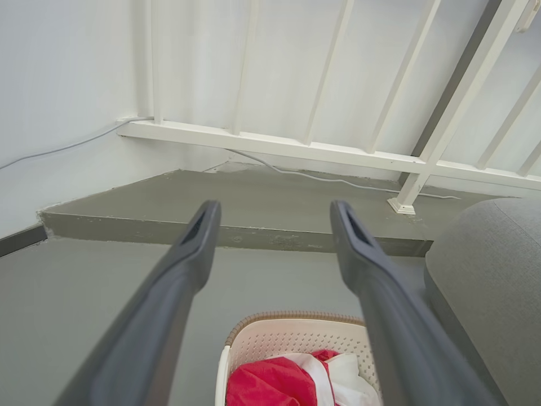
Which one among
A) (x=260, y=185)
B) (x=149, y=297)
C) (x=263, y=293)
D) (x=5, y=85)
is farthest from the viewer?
(x=260, y=185)

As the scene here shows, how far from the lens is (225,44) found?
73.3cm

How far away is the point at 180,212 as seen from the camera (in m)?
0.69

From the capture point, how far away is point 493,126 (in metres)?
0.93

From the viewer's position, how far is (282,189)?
86.9cm

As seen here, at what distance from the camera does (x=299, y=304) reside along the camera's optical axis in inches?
24.77

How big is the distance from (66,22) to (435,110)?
1.10m

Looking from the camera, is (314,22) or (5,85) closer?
(5,85)

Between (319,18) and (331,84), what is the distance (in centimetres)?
19.4

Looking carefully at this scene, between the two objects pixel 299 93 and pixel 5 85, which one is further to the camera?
pixel 299 93

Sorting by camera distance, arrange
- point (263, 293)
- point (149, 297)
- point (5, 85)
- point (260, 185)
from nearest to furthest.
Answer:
point (149, 297)
point (5, 85)
point (263, 293)
point (260, 185)

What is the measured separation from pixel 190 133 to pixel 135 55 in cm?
19.8

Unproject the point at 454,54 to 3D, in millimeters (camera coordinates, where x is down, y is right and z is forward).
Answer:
(-488, 604, 879)

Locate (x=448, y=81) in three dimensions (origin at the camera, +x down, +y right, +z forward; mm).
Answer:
(-422, 618, 938)

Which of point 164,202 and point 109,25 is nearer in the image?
point 109,25

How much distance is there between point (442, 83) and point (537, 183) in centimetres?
47.0

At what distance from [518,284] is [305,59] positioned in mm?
758

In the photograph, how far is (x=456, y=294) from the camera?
0.56 m

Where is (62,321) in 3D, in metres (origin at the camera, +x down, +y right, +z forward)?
(0.218, -0.380, 0.492)

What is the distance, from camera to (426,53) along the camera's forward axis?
2.861ft

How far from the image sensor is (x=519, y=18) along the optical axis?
658 millimetres

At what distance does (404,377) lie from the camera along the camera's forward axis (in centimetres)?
5.4

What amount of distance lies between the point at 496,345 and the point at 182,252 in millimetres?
615
